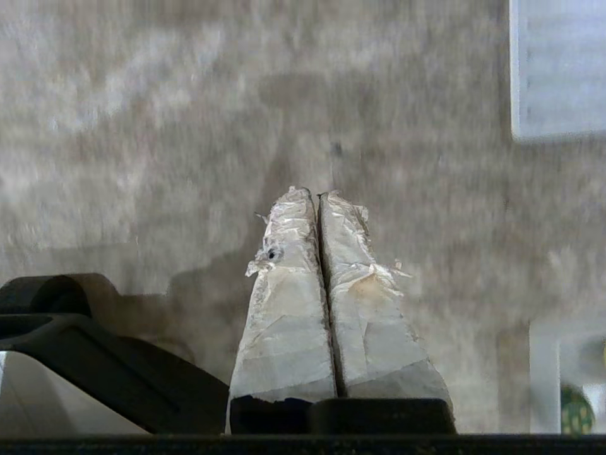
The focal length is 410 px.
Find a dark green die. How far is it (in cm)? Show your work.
Pixel: (576, 411)
Edge pixels: (560, 410), (592, 409)
Size in the image = √((592 − 560)² + (410 − 409)²) = 32 px
Real size ≈ 3.7 cm
Depth = focal length × real size ÷ size in the image = 410 × 3.7 ÷ 32 = 47.4 cm
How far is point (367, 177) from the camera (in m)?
0.508
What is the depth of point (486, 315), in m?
0.525
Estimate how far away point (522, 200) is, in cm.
50.0
